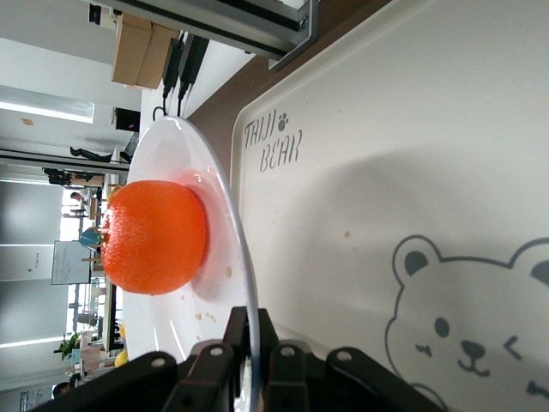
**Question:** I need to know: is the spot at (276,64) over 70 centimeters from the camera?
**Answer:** No

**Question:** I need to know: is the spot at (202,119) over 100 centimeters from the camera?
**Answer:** No

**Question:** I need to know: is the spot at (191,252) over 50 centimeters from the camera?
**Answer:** No

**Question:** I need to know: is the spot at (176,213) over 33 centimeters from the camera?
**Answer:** No

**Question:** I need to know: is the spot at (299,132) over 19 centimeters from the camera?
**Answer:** Yes

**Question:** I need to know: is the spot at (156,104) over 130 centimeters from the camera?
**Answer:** No

